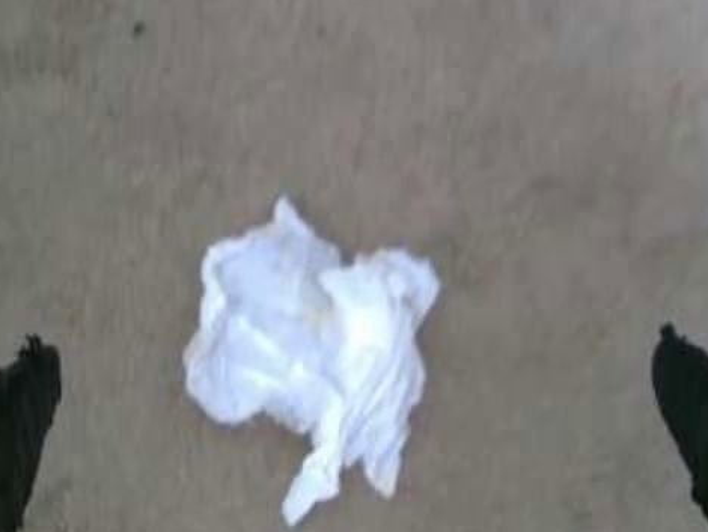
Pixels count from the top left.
Of the tissue @ (x=314, y=347) and point (x=624, y=217), the shallower in depth is the tissue @ (x=314, y=347).
Measured from the camera, the farther of point (x=621, y=448) and point (x=401, y=68) is point (x=401, y=68).
In the comparison between point (x=222, y=61) and point (x=372, y=285), the closer to the camera is point (x=372, y=285).
Measured in 3D, the distance from point (x=372, y=285) to the tissue @ (x=314, y=347) is 3.3 cm.
From the lens, point (x=538, y=74) is about 39.9 cm away.
